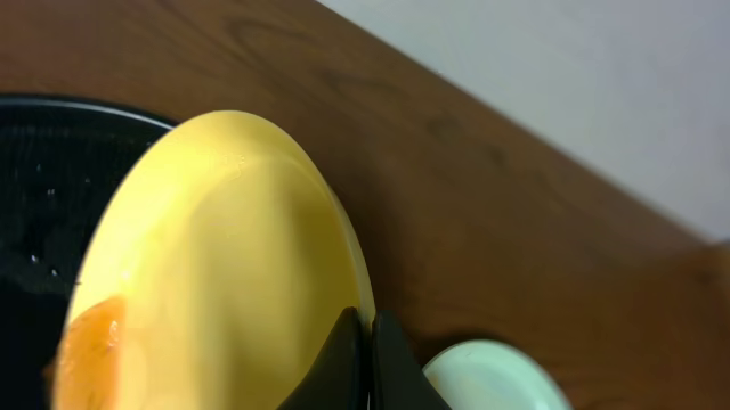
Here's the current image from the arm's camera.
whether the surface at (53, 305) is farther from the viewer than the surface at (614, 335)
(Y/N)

N

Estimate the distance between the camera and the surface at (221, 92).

0.331 metres

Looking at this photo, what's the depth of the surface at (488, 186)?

0.425 metres

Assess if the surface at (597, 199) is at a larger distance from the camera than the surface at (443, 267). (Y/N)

Y

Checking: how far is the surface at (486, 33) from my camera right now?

0.409 metres

